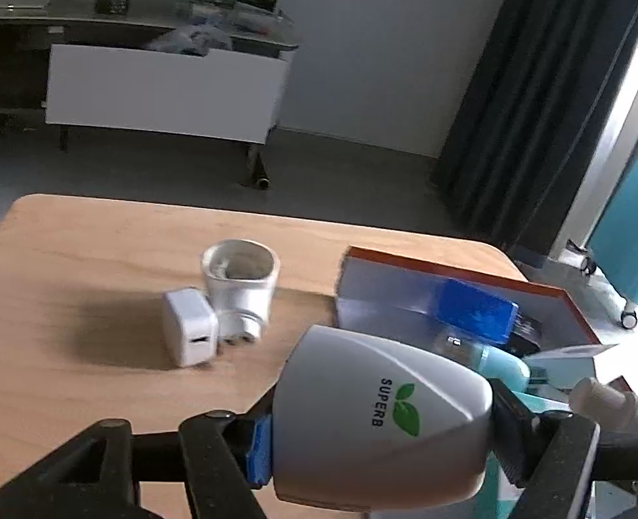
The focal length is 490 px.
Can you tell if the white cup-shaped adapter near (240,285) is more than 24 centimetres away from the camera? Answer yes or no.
Yes.

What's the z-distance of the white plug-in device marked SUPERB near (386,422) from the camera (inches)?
4 inches, roughly.

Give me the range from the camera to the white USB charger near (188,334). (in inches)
Looks like 12 inches.

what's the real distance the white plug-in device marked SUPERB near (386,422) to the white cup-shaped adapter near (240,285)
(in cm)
roughly 23 centimetres

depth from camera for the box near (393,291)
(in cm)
Estimated at 42 centimetres.

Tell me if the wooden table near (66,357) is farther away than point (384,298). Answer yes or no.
No.

